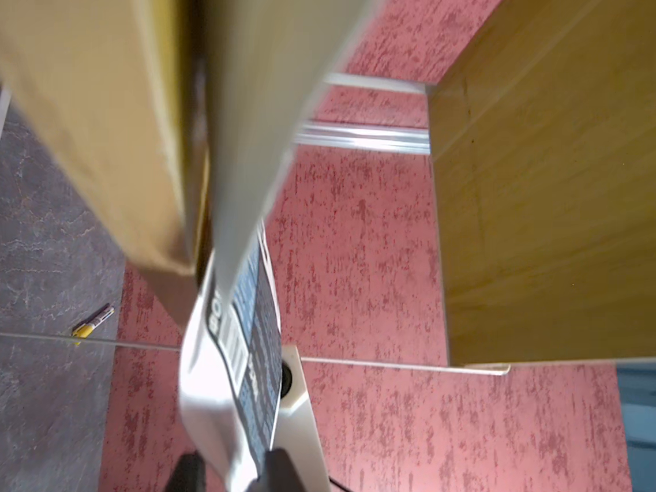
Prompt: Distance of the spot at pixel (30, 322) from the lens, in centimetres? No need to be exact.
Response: 29 centimetres

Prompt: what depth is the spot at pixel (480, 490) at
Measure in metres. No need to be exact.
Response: 0.77 metres

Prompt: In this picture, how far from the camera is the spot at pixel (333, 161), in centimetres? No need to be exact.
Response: 83 centimetres

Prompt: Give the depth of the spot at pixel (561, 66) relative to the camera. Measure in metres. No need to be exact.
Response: 0.22 metres

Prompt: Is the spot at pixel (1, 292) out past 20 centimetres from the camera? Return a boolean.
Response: true

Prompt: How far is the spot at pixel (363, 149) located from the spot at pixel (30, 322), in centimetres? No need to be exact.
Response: 70 centimetres

